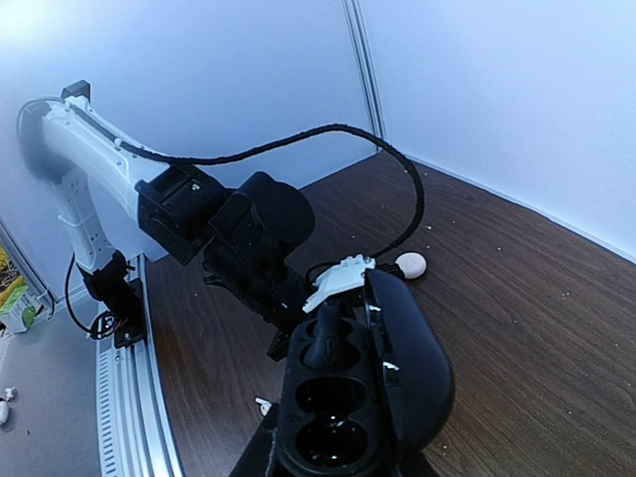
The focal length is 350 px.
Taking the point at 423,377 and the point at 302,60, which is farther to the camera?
the point at 302,60

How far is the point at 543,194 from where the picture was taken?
559mm

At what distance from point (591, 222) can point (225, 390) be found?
64.7 cm

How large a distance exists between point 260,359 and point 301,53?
70.0cm

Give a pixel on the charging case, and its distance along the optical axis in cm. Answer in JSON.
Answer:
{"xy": [325, 427], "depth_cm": 6.7}

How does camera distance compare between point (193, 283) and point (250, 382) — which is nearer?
point (250, 382)

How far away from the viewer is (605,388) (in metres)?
0.283

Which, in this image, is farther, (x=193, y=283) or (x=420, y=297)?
(x=193, y=283)

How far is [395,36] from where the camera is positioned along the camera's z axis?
713 mm

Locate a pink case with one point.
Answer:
(409, 264)

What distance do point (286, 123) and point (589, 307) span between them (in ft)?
2.482

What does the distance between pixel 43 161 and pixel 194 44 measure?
1.505 feet

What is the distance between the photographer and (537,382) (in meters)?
0.327

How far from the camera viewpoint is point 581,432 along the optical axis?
259 millimetres

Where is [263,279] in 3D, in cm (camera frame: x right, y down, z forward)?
(-5.1, 3.8, 32.4)

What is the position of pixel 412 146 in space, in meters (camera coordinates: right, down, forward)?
(0.248, -0.241, 0.872)

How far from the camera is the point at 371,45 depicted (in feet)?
2.650

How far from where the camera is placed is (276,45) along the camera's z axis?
74.3cm

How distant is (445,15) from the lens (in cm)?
55.8
